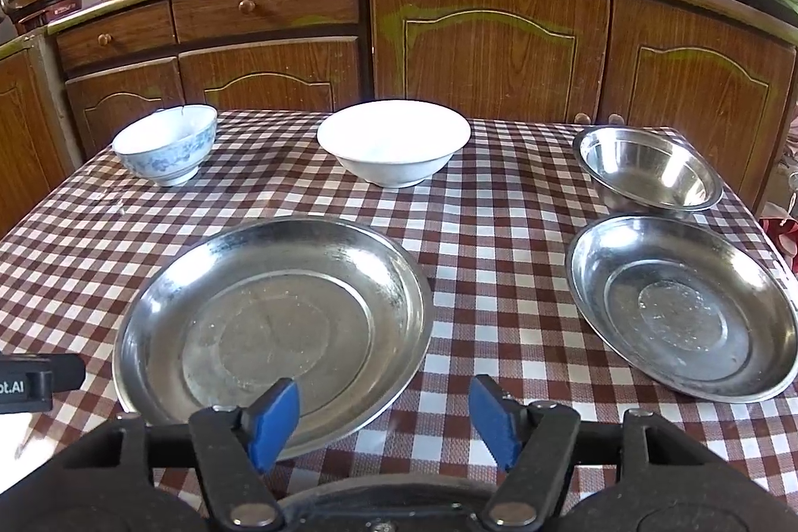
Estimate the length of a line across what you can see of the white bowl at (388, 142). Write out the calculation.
Physical size ≈ 13.9 cm
Edges: (320, 144), (465, 144)
Size in pixels = 465 − 320 = 145 px
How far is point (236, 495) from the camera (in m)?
0.059
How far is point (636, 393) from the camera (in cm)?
24.2
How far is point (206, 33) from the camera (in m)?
0.685
